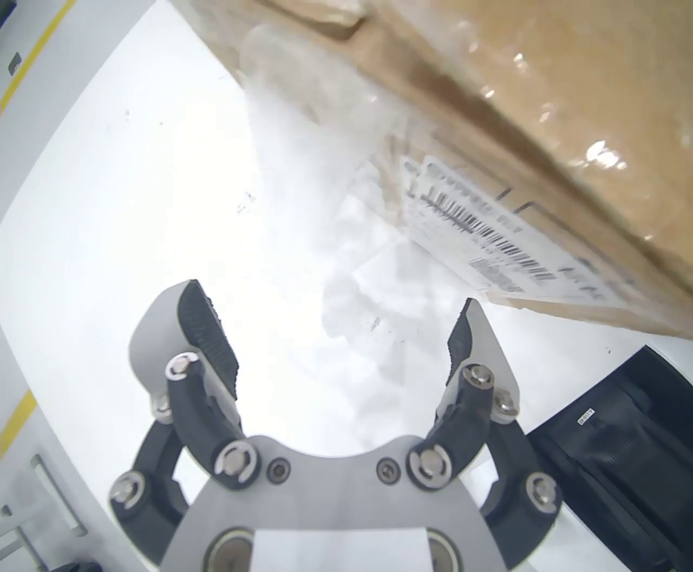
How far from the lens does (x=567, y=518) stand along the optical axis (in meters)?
0.410

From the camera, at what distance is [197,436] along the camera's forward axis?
0.214 ft

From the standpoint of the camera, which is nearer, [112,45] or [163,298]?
[163,298]

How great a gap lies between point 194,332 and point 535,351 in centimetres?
24.0

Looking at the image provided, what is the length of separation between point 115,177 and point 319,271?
0.266 meters

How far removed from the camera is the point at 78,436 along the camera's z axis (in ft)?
0.994

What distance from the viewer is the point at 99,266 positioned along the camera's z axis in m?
0.287

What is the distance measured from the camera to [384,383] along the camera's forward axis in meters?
0.226

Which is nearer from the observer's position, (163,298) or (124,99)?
(163,298)

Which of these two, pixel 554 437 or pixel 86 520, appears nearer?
pixel 554 437

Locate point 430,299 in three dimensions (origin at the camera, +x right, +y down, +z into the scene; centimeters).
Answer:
(7.9, 0.9, 21.6)

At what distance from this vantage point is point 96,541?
103.7cm

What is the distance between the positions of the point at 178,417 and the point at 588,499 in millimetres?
770

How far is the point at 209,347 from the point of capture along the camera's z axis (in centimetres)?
9.6

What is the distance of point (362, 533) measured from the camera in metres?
0.048

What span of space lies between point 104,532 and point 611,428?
1.887m

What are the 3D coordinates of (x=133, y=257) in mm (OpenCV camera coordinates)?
(-226, -35, 277)
